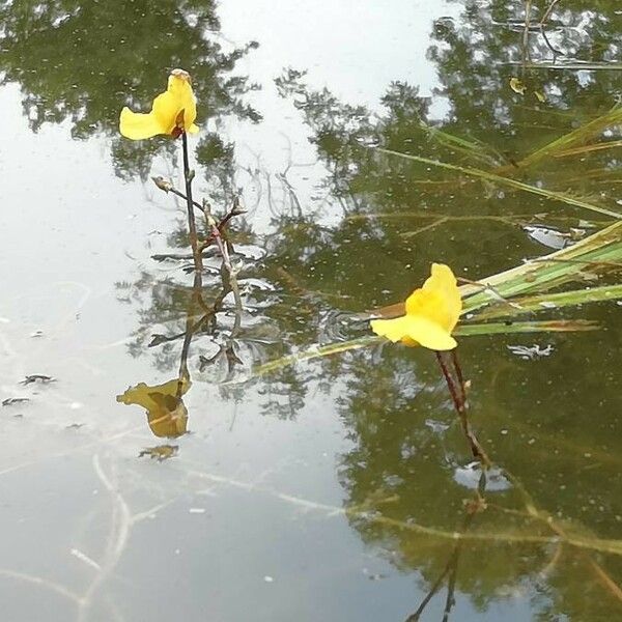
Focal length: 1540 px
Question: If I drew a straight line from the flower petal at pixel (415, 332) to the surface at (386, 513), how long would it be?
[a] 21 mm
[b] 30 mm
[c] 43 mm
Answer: [c]

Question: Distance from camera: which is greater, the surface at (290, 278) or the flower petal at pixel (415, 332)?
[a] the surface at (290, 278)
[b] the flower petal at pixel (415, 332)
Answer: [a]

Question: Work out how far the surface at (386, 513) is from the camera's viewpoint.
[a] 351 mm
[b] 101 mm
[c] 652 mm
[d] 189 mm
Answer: [a]

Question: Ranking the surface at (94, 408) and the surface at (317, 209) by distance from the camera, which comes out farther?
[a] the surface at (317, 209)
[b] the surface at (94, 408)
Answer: [a]

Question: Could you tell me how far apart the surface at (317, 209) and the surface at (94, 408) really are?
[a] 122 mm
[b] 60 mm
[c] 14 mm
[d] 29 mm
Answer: [a]

